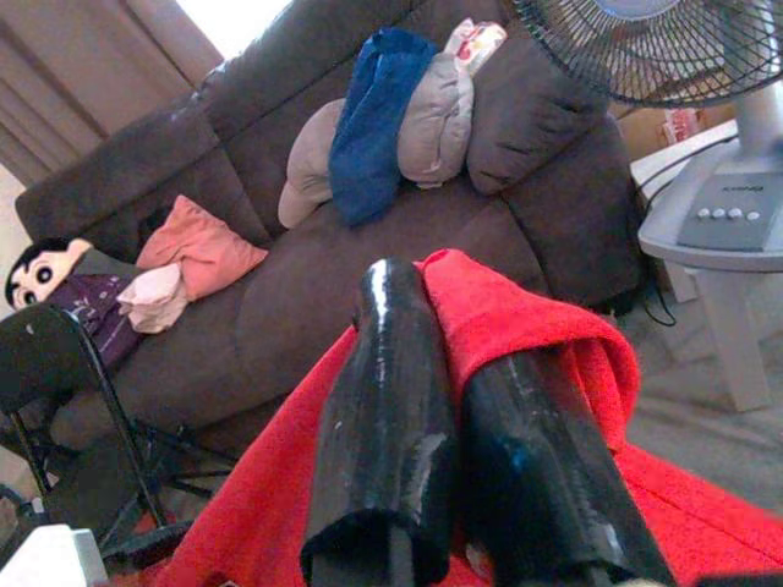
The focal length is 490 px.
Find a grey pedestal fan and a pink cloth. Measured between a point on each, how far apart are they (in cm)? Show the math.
Grey pedestal fan: at (662, 54), depth ≈ 47.3 cm
Pink cloth: at (213, 253), depth ≈ 127.2 cm
Offset in the image plane ≈ 73.1 cm
Depth offset = 127.2 − 47.3 = 79.9 cm
Total distance = √(offset in the image plane² + depth offset²) = √(73.1² + 79.9²) = 108.3 cm
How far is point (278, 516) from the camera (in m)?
0.088
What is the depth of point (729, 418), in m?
0.756
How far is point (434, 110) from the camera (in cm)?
87.7
